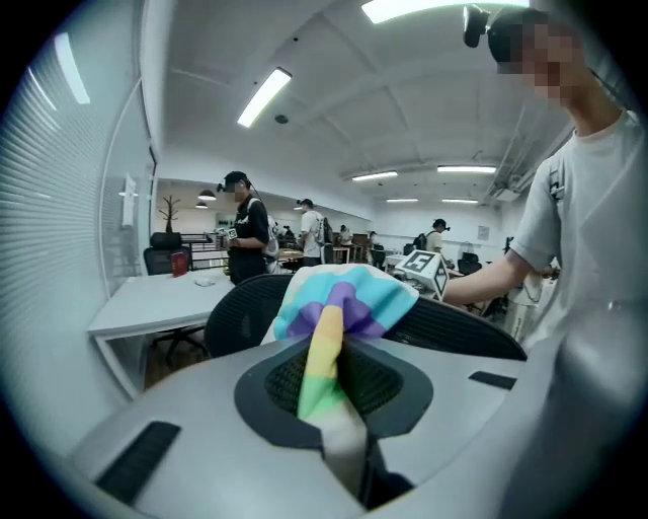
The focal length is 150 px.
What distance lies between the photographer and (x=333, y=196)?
16.667 ft

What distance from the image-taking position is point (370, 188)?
5.88 metres

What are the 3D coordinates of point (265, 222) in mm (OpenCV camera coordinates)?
(-451, -277, 1100)

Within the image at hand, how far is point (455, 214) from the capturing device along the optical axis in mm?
4655

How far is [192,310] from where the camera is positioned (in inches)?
26.68

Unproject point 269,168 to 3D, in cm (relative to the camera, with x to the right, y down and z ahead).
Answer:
(-133.3, -217.3, 325.5)

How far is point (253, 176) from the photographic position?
303.3cm

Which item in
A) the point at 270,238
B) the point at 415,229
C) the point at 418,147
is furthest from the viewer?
the point at 415,229

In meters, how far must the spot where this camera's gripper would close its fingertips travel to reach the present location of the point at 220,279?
1.45

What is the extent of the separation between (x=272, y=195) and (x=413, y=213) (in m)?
5.30

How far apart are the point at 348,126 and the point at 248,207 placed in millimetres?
3194

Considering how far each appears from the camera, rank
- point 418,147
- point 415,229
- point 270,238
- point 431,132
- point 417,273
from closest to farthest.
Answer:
point 417,273, point 270,238, point 431,132, point 418,147, point 415,229

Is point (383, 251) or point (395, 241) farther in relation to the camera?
point (395, 241)

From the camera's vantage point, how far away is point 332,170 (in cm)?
476.8

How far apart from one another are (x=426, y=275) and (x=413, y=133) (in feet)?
13.12

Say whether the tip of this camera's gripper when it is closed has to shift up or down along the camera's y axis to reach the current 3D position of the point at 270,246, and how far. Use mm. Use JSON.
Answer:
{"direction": "up", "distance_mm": 156}

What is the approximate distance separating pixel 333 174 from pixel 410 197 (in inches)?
124.43

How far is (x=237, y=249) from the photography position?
1145 mm

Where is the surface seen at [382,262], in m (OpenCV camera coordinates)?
(1.510, 0.081, 3.917)

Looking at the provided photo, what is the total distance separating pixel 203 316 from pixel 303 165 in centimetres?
437.2

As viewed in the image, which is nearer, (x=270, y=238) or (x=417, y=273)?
(x=417, y=273)

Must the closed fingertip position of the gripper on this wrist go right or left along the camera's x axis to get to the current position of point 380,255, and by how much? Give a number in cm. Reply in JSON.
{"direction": "right", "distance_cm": 143.7}

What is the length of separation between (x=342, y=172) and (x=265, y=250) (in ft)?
16.24

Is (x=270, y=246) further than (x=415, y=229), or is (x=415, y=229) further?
(x=415, y=229)

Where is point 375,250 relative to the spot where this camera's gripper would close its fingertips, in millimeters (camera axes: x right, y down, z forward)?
(1306, -268, 3808)

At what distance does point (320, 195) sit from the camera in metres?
4.64

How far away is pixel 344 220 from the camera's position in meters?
6.22
